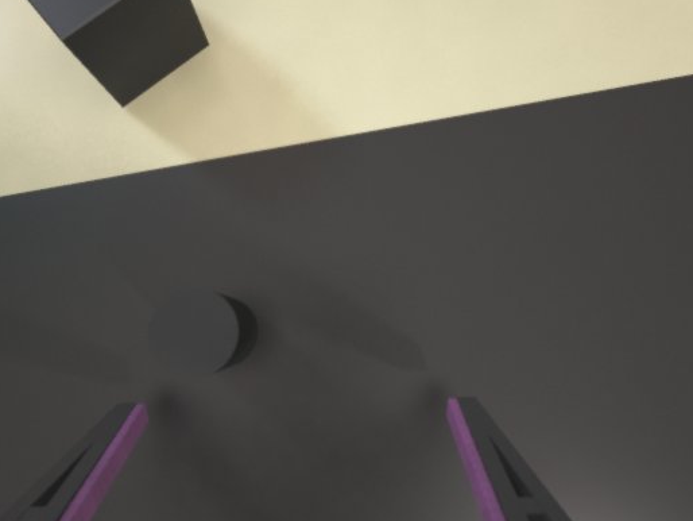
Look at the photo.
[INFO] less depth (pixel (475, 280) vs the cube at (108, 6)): the cube at (108, 6)
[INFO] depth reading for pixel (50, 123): 12.1 centimeters
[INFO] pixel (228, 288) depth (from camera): 11.6 centimeters
